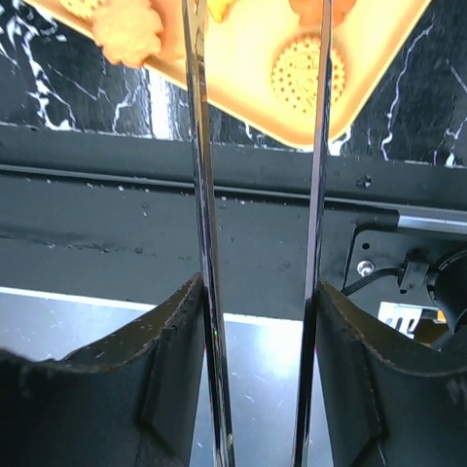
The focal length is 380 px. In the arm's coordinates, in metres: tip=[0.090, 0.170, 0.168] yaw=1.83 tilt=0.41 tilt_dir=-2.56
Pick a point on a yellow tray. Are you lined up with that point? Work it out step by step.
Yellow tray: pixel (243, 46)
Going straight down, the gripper lands at: (291, 163)
Gap right in the image ≈ -0.032 m
Gap up in the image ≈ 0.082 m
Image right, in the arm's axes = (cos(yaw), sin(yaw)) = (cos(1.83), sin(1.83)) = (-0.256, 0.967)
Image up, in the arm's axes = (-sin(yaw), cos(yaw)) = (-0.967, -0.256)
Move = gap right × image right + gap up × image up = -0.032 × (-0.256, 0.967) + 0.082 × (-0.967, -0.256) = (-0.071, -0.052) m
Target = tip + move = (0.090, 0.170) + (-0.071, -0.052) = (0.019, 0.118) m
Distance to move = √((-0.071)² + (-0.052)²) = 0.088 m
Lined up (within 0.02 m)? 0.088 ≥ 0.02, so no
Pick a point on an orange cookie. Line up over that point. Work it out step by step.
Orange cookie: pixel (126, 24)
Going straight down, the gripper lands at: (291, 163)
Gap right in the image ≈ -0.100 m
Gap up in the image ≈ 0.095 m
Image right, in the arm's axes = (cos(yaw), sin(yaw)) = (cos(1.83), sin(1.83)) = (-0.256, 0.967)
Image up, in the arm's axes = (-sin(yaw), cos(yaw)) = (-0.967, -0.256)
Move = gap right × image right + gap up × image up = -0.100 × (-0.256, 0.967) + 0.095 × (-0.967, -0.256) = (-0.066, -0.121) m
Target = tip + move = (0.090, 0.170) + (-0.066, -0.121) = (0.024, 0.049) m
Distance to move = √((-0.066)² + (-0.121)²) = 0.138 m
Lined up before the move (within 0.02 m)? 0.138 ≥ 0.02, so no
